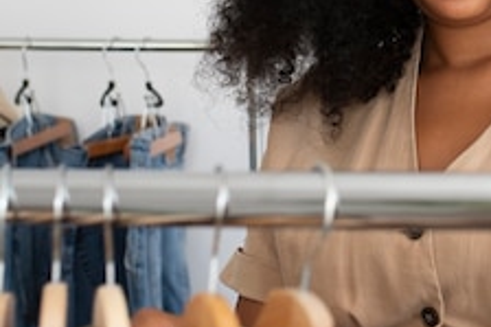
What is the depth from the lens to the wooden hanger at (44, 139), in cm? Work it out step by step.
Edges: (11, 143), (76, 128)
Physical span across the line of sight ≈ 11.6 cm
Span in the image = √((76 - 11)² + (143 - 128)²) = 67 px
Focal length ≈ 1600 px
Depth = focal length × physical span / span in the image = 1600 × 11.6 / 67 = 277.0 cm
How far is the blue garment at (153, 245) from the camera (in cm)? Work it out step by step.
Edges: (154, 121), (158, 309)
Physical span across the line of sight ≈ 29.6 cm
Span in the image = √((158 - 154)² + (309 - 121)²) = 188 px
Depth = focal length × physical span / span in the image = 1600 × 29.6 / 188 = 251.9 cm
